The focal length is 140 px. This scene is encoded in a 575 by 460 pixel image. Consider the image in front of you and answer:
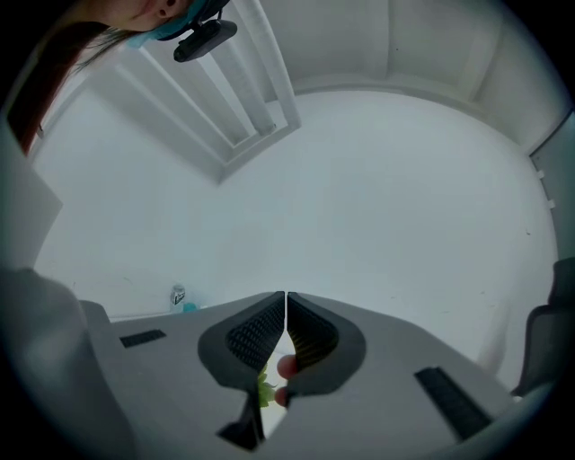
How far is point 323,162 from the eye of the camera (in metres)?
0.65

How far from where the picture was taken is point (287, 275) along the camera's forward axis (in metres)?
0.55

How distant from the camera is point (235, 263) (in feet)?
2.10

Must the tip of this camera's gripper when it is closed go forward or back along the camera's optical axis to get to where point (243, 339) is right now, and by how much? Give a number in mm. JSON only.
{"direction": "back", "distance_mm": 51}

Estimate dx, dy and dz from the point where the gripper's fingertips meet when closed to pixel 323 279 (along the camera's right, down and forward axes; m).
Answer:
(0.144, 0.153, 0.399)

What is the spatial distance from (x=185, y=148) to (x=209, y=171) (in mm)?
210

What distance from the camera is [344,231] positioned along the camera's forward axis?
1.738ft

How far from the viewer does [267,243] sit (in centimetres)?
61.8

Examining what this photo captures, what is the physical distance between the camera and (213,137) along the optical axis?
757mm

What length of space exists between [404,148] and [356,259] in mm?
649

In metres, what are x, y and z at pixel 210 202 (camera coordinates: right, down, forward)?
(-0.508, -0.161, 0.805)

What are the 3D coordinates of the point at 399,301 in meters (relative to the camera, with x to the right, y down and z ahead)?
(0.419, 0.282, 0.394)

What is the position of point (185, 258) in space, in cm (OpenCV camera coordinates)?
(-58.0, 17.4, 64.7)

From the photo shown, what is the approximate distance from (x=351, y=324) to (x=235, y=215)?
2.452 feet

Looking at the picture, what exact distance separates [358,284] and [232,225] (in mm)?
663

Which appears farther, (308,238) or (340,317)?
(308,238)

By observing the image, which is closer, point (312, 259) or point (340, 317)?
point (340, 317)

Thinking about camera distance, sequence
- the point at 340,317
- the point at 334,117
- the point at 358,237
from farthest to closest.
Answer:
1. the point at 334,117
2. the point at 358,237
3. the point at 340,317

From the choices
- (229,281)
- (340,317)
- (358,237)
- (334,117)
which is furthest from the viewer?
(334,117)

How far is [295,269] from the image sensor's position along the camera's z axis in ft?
1.80

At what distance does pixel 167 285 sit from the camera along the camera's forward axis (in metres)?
0.53

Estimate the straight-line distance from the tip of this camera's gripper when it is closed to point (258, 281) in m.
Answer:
0.53

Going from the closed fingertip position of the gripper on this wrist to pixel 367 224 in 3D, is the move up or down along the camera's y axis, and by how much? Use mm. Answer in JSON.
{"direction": "up", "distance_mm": 66}

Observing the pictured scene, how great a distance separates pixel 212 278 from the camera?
2.156 feet

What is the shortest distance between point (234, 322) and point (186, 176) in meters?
0.86

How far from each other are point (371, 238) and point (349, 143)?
520 millimetres

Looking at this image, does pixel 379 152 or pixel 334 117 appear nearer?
pixel 379 152
